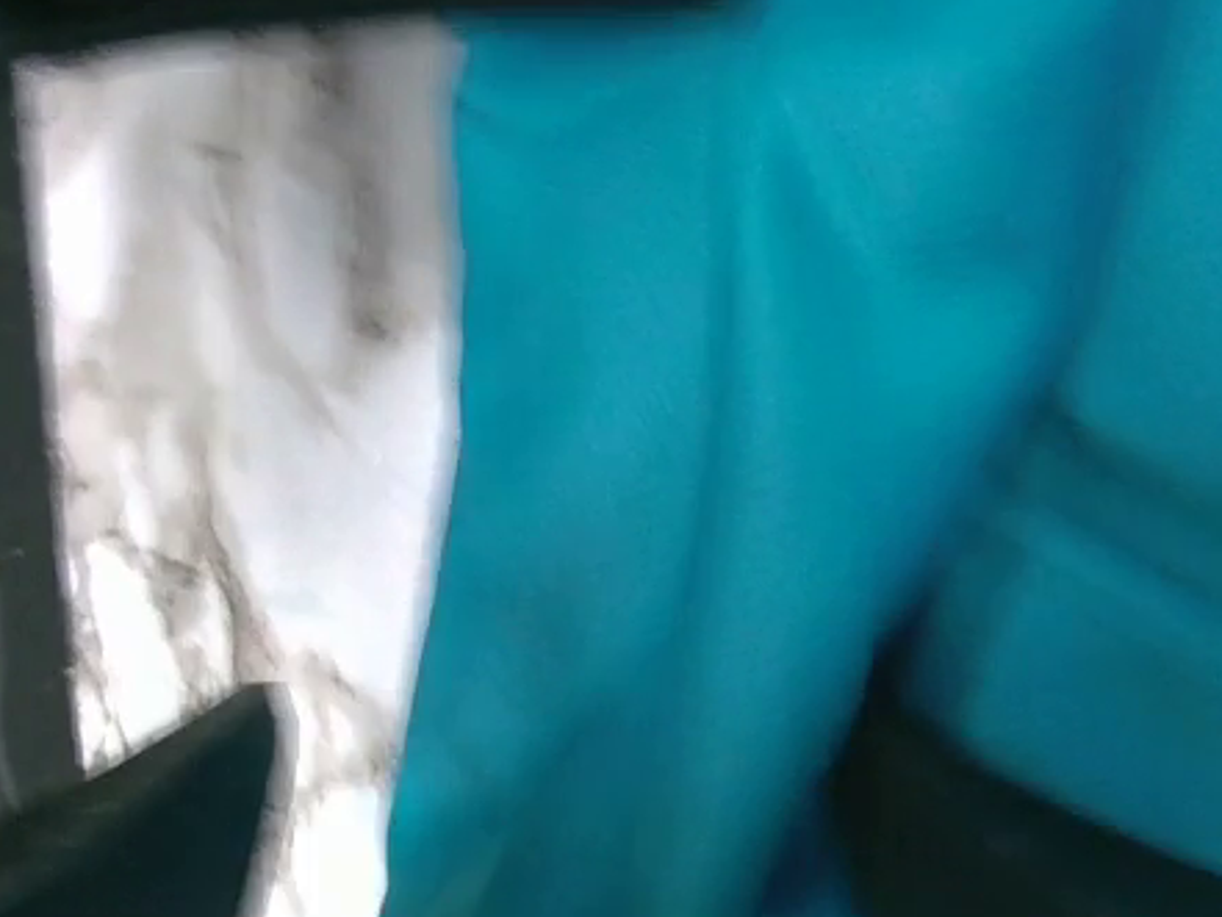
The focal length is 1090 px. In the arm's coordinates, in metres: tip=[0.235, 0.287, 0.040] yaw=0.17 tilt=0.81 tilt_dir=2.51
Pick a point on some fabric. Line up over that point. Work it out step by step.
Fabric: at (1001, 270)
Spot straight below the gripper: (548, 709)
Offset right in the picture: about 0.052 m
Offset up in the picture: about 0.059 m
Picture right, in the arm's axes = (cos(yaw), sin(yaw)) = (cos(0.17), sin(0.17)) = (0.986, 0.169)
Picture up, in the arm's axes = (-sin(yaw), cos(yaw)) = (-0.169, 0.986)
Move = offset right * picture right + offset up * picture up = 0.052 * (0.986, 0.169) + 0.059 * (-0.169, 0.986) = (0.041, 0.067) m
New position = tip + move = (0.235, 0.287) + (0.041, 0.067) = (0.276, 0.354) m
Length of the move = sqrt(0.041^2 + 0.067^2) = 0.079 m
Lined up before the move (within 0.02 m)? 0.079 >= 0.02, so no
